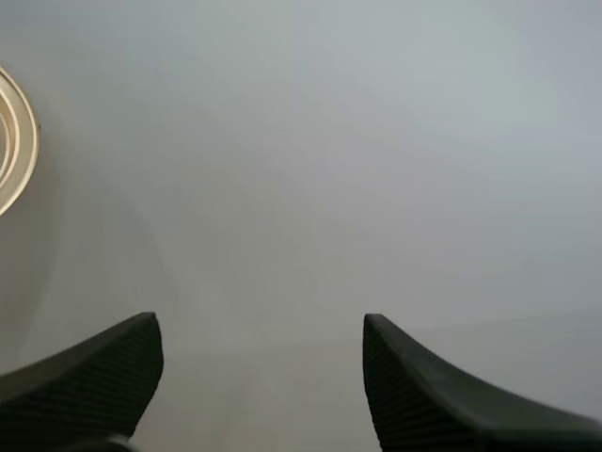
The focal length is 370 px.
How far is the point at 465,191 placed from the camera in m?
0.306

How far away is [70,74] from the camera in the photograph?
0.289 metres

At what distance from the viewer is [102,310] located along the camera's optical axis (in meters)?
0.343

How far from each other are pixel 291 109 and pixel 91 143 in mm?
169

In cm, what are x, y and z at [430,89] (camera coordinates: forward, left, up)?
(29.0, -10.1, 11.2)

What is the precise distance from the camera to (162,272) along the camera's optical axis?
0.328 meters

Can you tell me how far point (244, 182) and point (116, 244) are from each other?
5.07 inches

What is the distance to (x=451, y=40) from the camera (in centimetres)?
28.1

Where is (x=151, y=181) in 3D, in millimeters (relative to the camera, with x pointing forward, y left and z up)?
(307, 128, 41)

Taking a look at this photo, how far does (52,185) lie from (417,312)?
33.7 cm

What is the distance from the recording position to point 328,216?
0.312m

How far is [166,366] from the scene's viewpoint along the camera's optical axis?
14.10 inches

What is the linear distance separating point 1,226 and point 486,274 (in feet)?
1.416

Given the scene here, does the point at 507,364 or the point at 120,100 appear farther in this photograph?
the point at 507,364

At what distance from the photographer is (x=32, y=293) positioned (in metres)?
0.341

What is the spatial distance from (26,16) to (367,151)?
11.27 inches

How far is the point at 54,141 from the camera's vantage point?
30.2cm

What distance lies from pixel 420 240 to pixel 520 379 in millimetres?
168

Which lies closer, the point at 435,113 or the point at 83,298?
the point at 435,113

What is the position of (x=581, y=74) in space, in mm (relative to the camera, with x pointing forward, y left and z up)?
(286, -221, 123)

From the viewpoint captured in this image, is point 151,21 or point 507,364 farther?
point 507,364
